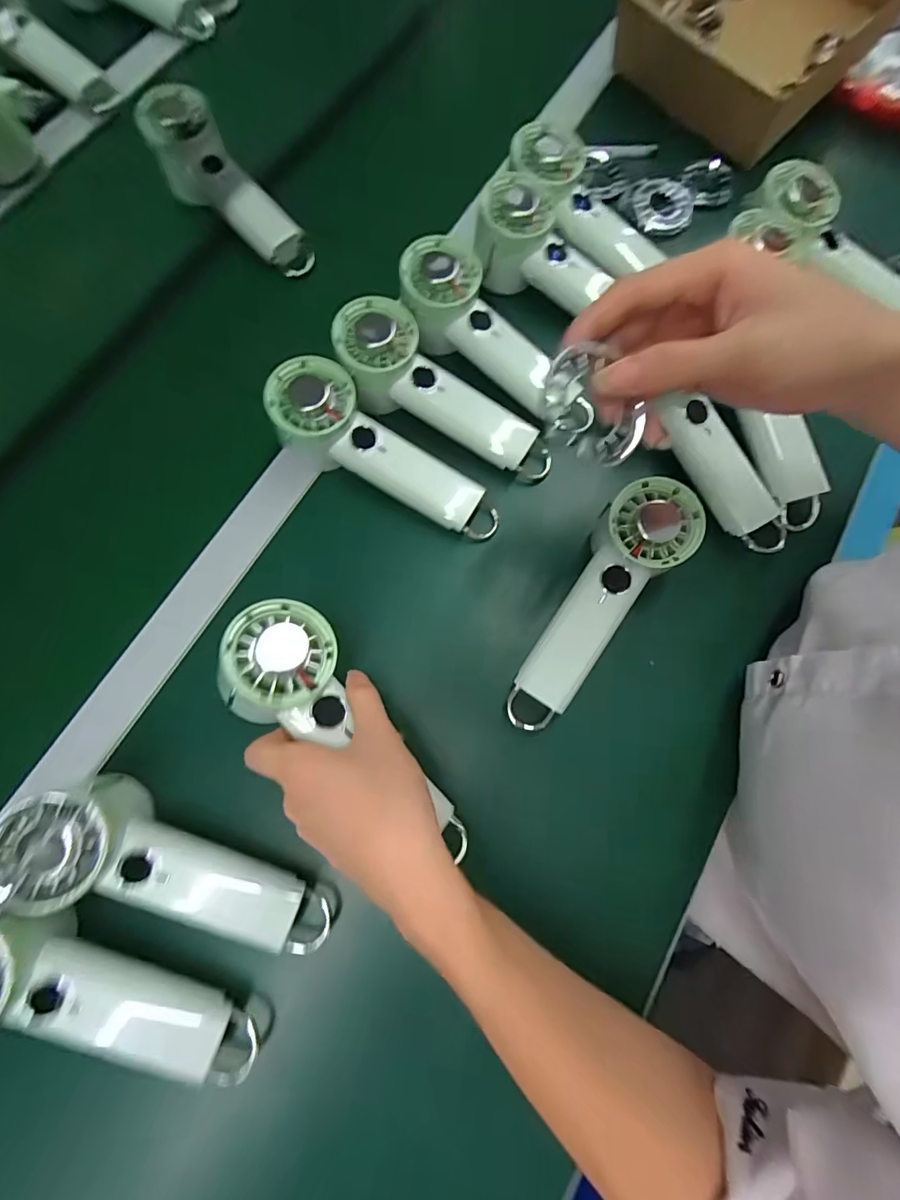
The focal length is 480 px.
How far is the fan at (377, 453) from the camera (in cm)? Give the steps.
Edges: (278, 366), (483, 541)
Physical size ≈ 21.9 cm
Apparent size = √((483 - 278)² + (541 - 366)²) = 270 px
Distance from the camera = focal length × physical size / apparent size = 480 × 21.9 / 270 = 38.9 cm
